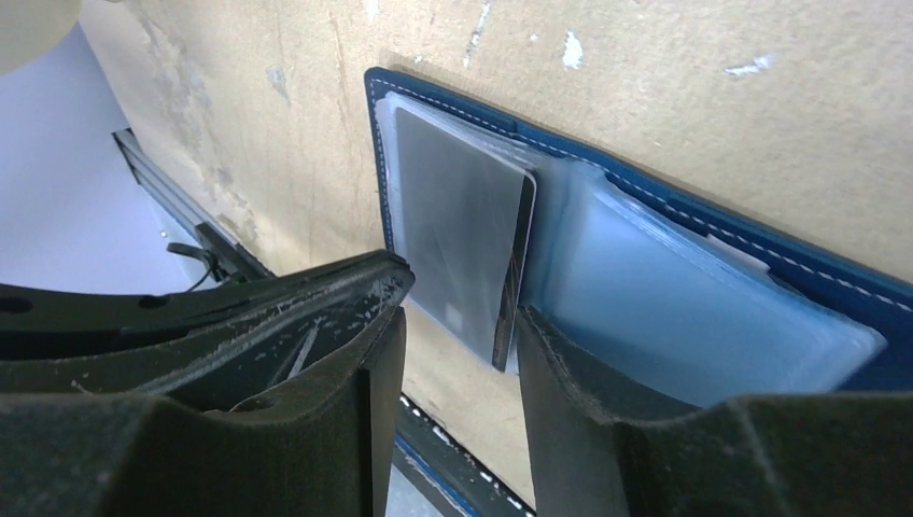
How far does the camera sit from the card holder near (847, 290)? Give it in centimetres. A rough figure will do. 8 centimetres.
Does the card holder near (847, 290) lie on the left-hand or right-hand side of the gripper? Right.
